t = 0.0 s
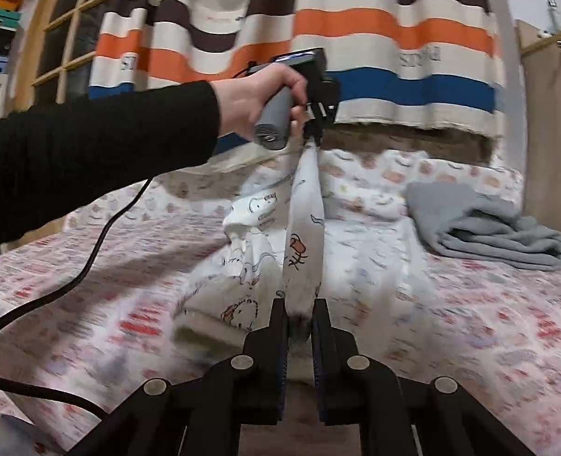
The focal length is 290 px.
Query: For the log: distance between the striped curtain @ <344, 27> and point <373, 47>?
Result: around 7.0 cm
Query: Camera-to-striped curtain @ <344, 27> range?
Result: around 44.0 cm
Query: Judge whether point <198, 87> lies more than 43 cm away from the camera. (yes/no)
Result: no
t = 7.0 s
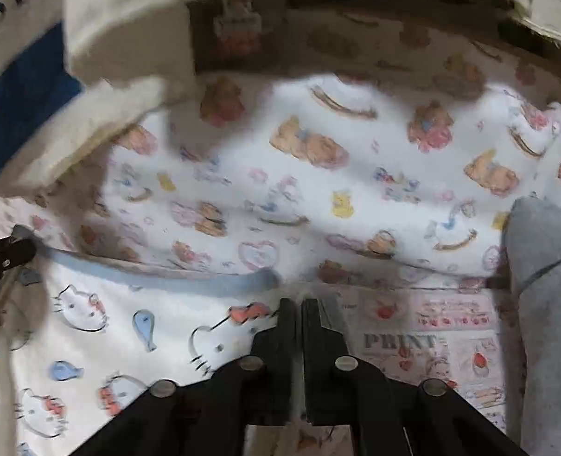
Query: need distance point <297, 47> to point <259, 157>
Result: around 12.8 cm
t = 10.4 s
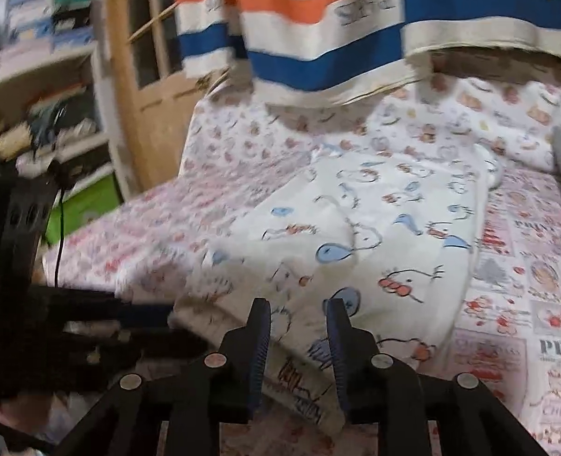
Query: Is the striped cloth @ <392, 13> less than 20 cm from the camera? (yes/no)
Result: no
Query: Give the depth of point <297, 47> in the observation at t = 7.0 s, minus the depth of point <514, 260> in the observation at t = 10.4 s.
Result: 4.7 cm
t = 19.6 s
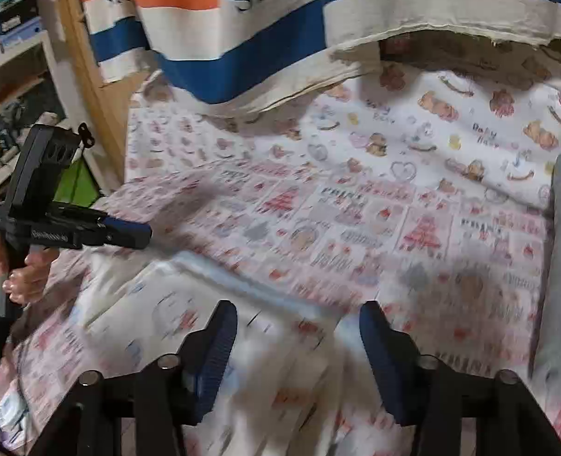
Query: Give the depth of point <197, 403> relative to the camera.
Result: around 6.6 cm
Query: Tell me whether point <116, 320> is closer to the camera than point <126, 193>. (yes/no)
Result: yes
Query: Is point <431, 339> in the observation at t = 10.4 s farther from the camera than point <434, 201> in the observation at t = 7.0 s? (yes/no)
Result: no
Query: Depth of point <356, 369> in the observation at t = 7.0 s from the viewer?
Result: around 6.8 cm
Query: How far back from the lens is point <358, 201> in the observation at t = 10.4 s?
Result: around 28.4 cm
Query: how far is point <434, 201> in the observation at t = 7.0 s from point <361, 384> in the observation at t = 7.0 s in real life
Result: around 14.9 cm
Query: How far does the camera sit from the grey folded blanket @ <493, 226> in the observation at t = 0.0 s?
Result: around 33.7 cm
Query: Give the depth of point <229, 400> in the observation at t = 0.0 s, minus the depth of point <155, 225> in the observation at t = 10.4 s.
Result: -29.6 cm
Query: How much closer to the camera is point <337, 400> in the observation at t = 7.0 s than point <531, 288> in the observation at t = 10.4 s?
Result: 7.9 cm
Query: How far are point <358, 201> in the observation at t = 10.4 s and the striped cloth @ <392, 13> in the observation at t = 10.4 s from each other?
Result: around 35.5 cm
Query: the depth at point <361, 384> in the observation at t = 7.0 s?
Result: around 6.2 cm
